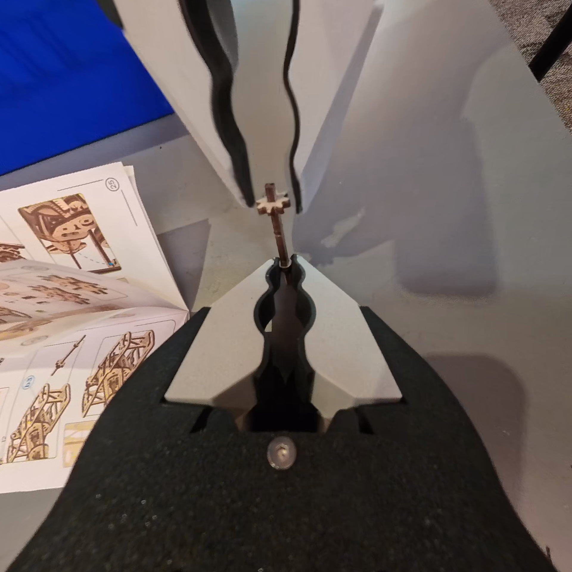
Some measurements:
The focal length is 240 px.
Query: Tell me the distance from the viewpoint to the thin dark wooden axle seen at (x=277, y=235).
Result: 11.5 centimeters
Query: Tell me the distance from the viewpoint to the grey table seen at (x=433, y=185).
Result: 15.1 centimeters
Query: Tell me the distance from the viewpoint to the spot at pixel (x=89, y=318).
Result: 14.5 centimeters
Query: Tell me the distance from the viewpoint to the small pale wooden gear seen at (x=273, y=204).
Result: 10.2 centimeters
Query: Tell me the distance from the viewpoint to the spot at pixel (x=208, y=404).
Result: 6.3 centimeters
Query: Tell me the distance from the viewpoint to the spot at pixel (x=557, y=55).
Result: 33.5 centimeters
